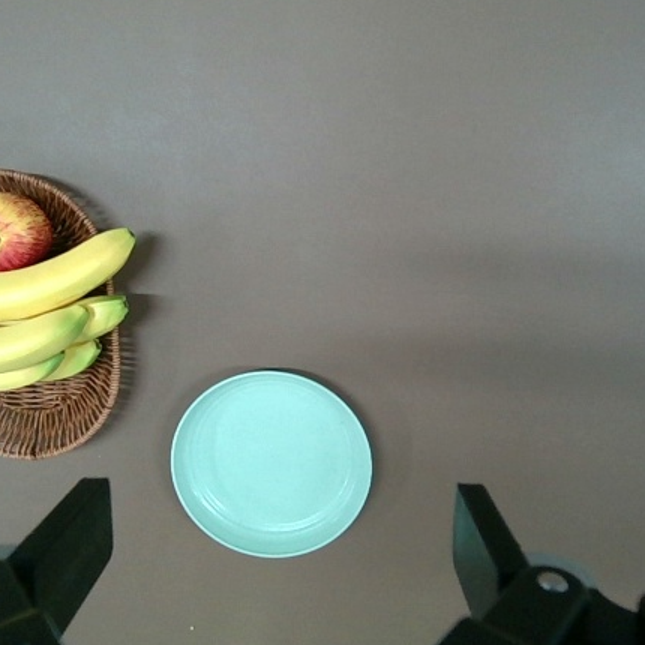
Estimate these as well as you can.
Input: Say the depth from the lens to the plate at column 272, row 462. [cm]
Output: Its depth is about 59.2 centimeters.
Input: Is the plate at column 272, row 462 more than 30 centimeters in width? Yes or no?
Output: No
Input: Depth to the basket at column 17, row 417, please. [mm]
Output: Maybe 583 millimeters.
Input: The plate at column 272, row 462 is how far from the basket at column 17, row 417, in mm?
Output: Straight line: 261 millimeters.
